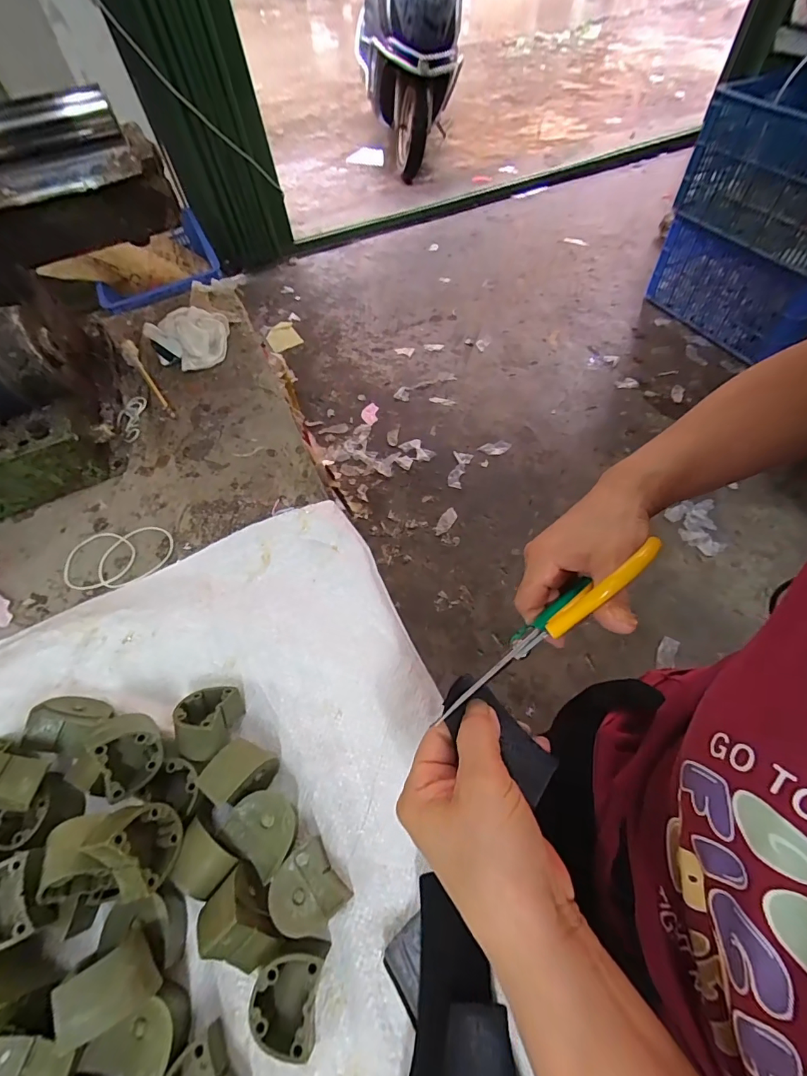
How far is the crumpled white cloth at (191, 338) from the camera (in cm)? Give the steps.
Endpoints: (142, 334), (229, 334)
Actual size ≈ 12.1 cm
Apparent size = 229 - 142 = 87 px
Focal length ≈ 430 px
Distance from the camera = focal length * actual size / apparent size = 430 * 12.1 / 87 = 59.8 cm
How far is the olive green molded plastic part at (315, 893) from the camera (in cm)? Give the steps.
Endpoints: (310, 836), (310, 938)
Actual size ≈ 6.8 cm
Apparent size = 938 - 836 = 102 px
Distance from the camera = focal length * actual size / apparent size = 430 * 6.8 / 102 = 28.7 cm
